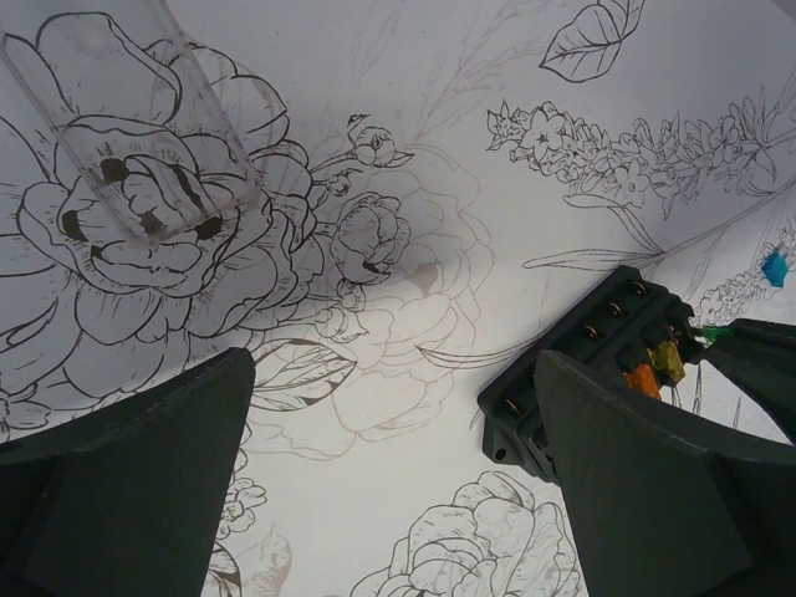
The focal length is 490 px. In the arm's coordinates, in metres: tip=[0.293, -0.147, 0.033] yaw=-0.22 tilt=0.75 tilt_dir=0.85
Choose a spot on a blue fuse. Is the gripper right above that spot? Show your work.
Blue fuse: at (775, 266)
Spot straight below the gripper: (348, 332)
Offset right in the image ≈ 0.247 m
Offset up in the image ≈ 0.006 m
Image right, in the arm's axes = (cos(yaw), sin(yaw)) = (cos(-0.22), sin(-0.22)) = (0.976, -0.218)
Image up, in the arm's axes = (-sin(yaw), cos(yaw)) = (0.218, 0.976)
Move = offset right · image right + offset up · image up = 0.247 · (0.976, -0.218) + 0.006 · (0.218, 0.976) = (0.242, -0.048) m
Target = tip + move = (0.293, -0.147) + (0.242, -0.048) = (0.535, -0.195) m
Length of the move = √(0.242² + (-0.048)²) = 0.247 m
Lined up (within 0.02 m)? 0.247 ≥ 0.02, so no
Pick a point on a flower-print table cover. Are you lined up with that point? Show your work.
Flower-print table cover: at (463, 161)
Spot straight below the gripper: (348, 332)
Offset right in the image ≈ 0.046 m
Offset up in the image ≈ 0.060 m
Image right, in the arm's axes = (cos(yaw), sin(yaw)) = (cos(-0.22), sin(-0.22)) = (0.976, -0.218)
Image up, in the arm's axes = (-sin(yaw), cos(yaw)) = (0.218, 0.976)
Move = offset right · image right + offset up · image up = 0.046 · (0.976, -0.218) + 0.060 · (0.218, 0.976) = (0.058, 0.049) m
Target = tip + move = (0.293, -0.147) + (0.058, 0.049) = (0.351, -0.098) m
Length of the move = √(0.058² + 0.049²) = 0.076 m
Lined up (within 0.02 m)? 0.076 ≥ 0.02, so no
